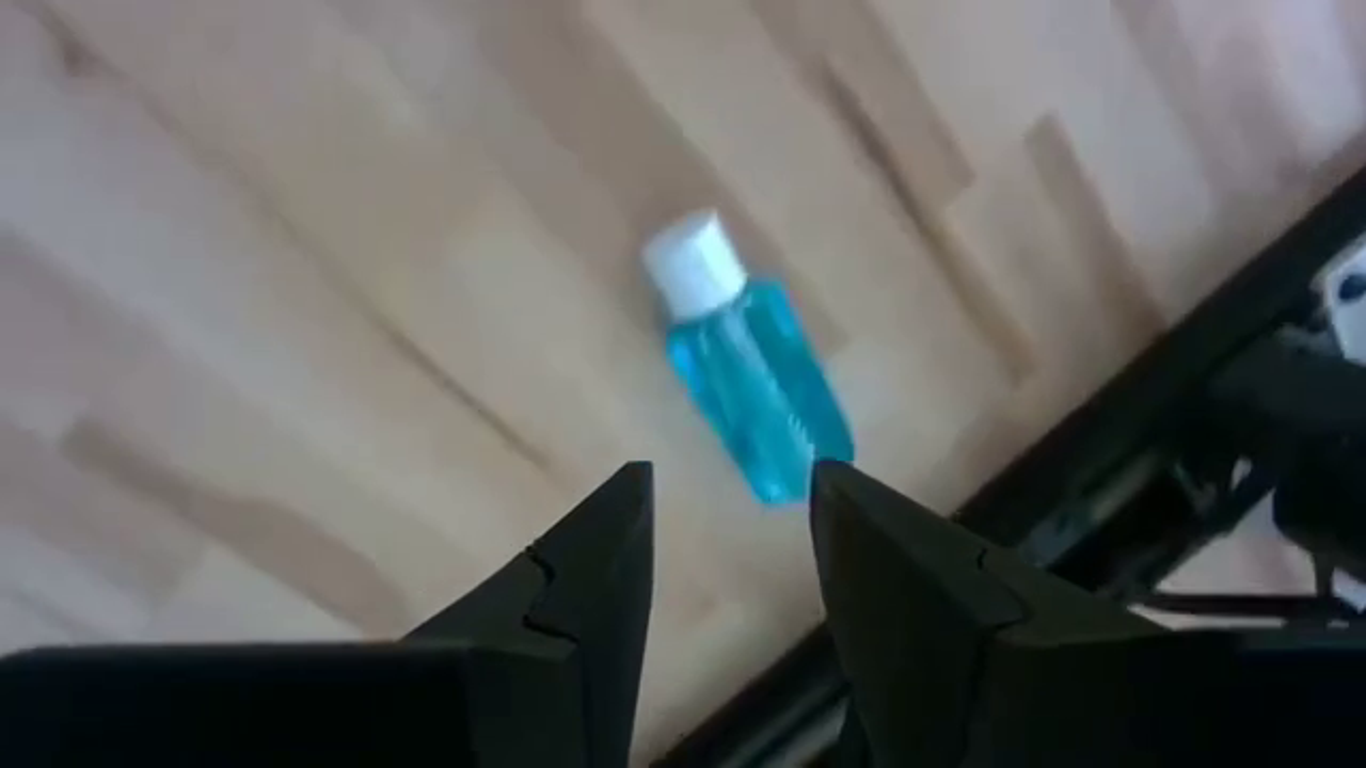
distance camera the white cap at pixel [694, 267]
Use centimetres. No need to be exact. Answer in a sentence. From the viewpoint of this photo, the white cap at pixel [694, 267] is 18 cm away.
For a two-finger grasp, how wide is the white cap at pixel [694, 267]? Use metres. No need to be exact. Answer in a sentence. To fit around the white cap at pixel [694, 267], the fingers should spread 0.02 m.
